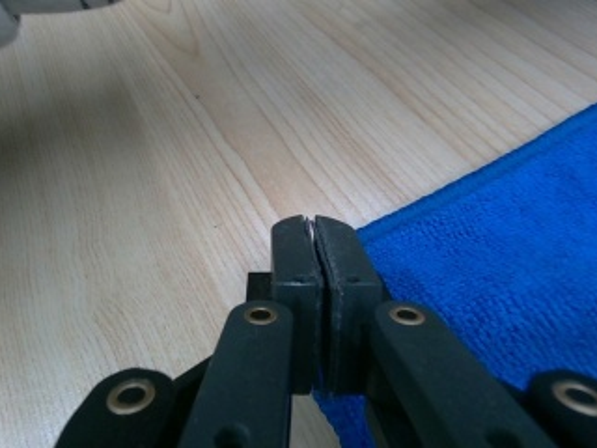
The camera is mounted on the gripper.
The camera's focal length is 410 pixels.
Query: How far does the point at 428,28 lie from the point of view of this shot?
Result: 18.2 centimetres
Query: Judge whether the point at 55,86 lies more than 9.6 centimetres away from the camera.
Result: Yes
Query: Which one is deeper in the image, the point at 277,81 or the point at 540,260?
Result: The point at 277,81
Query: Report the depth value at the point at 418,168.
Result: 14.5 centimetres
